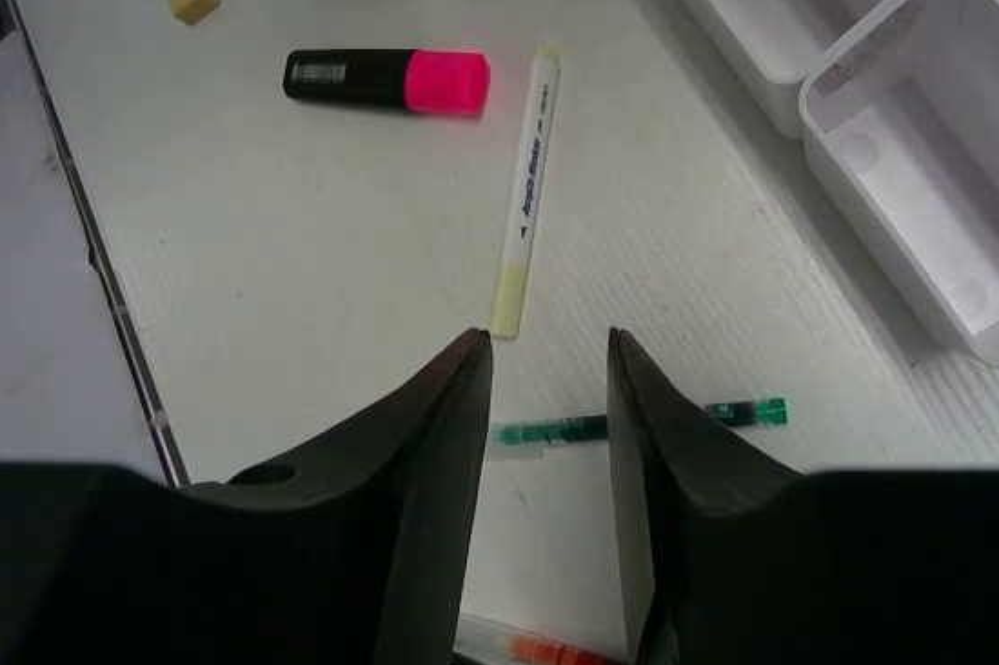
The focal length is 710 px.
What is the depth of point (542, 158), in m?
0.301
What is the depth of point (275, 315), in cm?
34.1
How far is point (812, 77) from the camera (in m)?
0.196
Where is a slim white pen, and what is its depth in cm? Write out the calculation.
Pixel: (547, 68)
Edge pixels: (503, 336), (550, 47)
Size in the image = sqrt((550 - 503)^2 + (336 - 47)^2) = 293 px
Physical size ≈ 12.5 cm
Distance from the camera = focal length * physical size / size in the image = 710 * 12.5 / 293 = 30.3 cm
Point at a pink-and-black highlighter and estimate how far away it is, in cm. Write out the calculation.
Pixel: (418, 80)
Edge pixels: (385, 105), (388, 49)
Size in the image = sqrt((388 - 385)^2 + (105 - 49)^2) = 56 px
Physical size ≈ 2.6 cm
Distance from the camera = focal length * physical size / size in the image = 710 * 2.6 / 56 = 33.0 cm
